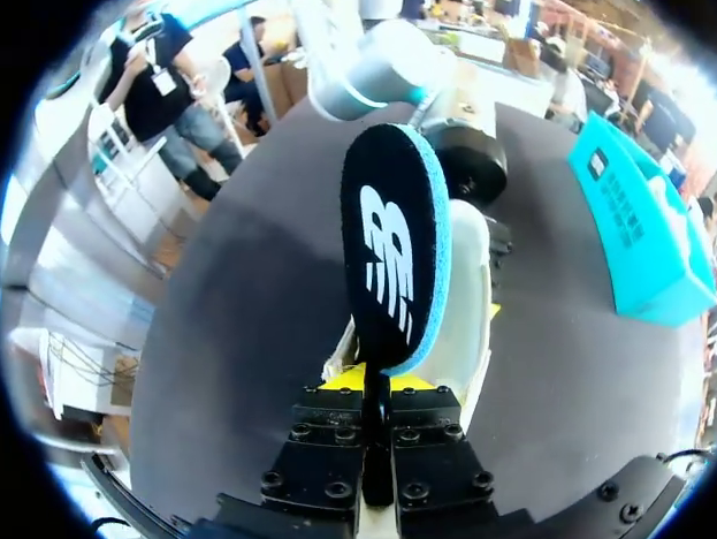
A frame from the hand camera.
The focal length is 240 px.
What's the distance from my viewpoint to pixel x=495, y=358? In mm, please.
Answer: It's roughly 196 mm from the lens.
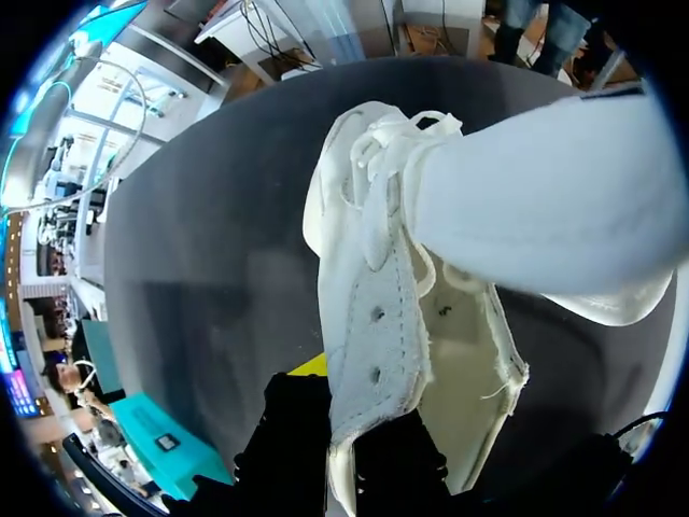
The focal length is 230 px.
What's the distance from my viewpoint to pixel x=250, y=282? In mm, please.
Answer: It's roughly 250 mm from the lens.
